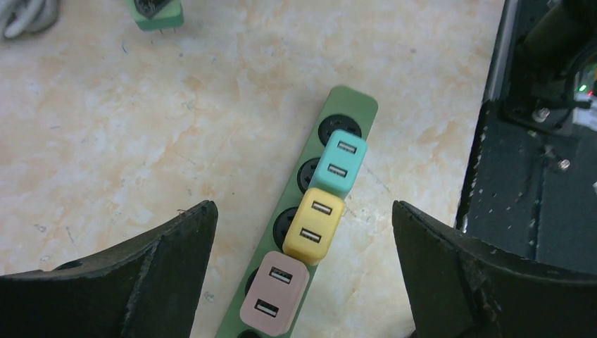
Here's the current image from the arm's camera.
* **the green plug at (168, 19) lateral offset from jaws (centimeters):** left by 11.9
* **the socket at (270, 304) left or right of hand:** left
* **gripper advance to level with the teal plug at (341, 161) (centimeters):** 4.8
* **the teal plug at (341, 161) horizontal offset from tool tip (centimeters):** right by 2.4
* **the yellow plug at (308, 241) from gripper fingertips (centimeters):** 3.4
* **the green plug at (168, 19) depth (from camera) (centimeters):** 26.5
